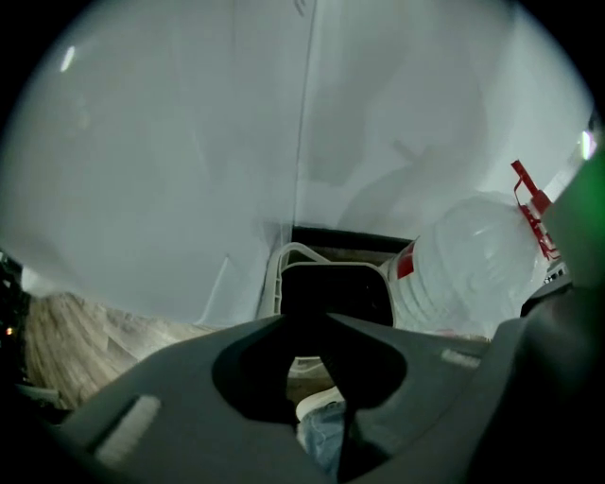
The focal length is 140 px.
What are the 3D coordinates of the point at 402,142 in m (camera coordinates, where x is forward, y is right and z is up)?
(0.214, 0.194, 0.201)

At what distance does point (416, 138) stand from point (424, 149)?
0.117 ft

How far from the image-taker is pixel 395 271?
1.046 ft

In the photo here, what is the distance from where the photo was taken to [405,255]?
306 millimetres

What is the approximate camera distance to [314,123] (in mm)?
211

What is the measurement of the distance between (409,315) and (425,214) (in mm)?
304

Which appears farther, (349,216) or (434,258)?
(349,216)

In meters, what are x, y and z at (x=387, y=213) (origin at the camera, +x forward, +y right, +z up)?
(0.376, 0.241, 0.089)

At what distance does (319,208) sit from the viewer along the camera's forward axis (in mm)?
384

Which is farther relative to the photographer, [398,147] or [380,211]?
[380,211]

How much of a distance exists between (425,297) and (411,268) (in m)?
0.07

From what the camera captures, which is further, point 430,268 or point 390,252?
point 390,252

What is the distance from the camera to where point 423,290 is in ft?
0.76

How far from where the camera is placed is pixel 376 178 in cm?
29.2

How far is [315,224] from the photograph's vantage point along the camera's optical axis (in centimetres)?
43.9

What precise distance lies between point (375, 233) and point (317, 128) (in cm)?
36.6

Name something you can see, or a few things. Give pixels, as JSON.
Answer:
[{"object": "bin", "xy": [336, 289]}]

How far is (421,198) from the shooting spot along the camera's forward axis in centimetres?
31.5
